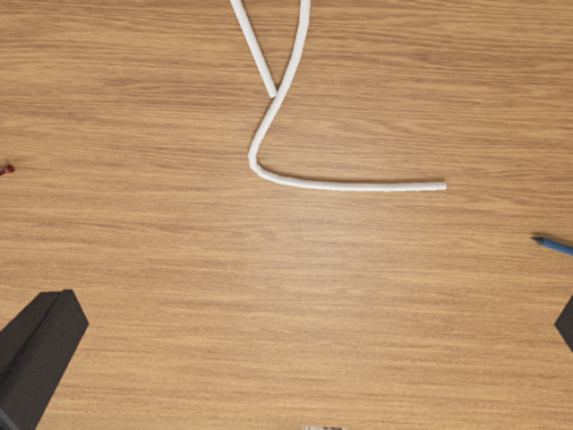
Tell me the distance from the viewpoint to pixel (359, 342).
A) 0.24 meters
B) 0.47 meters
B
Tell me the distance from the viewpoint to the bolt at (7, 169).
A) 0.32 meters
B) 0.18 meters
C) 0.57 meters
A
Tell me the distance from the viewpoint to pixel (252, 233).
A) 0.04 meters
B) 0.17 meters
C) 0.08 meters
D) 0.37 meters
D
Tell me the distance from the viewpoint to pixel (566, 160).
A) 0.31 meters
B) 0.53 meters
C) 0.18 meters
A
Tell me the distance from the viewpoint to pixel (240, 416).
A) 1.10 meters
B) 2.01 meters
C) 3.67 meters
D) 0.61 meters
D
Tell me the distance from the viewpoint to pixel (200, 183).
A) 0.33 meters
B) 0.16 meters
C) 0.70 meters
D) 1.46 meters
A
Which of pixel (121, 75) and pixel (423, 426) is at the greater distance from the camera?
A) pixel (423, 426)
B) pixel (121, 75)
A
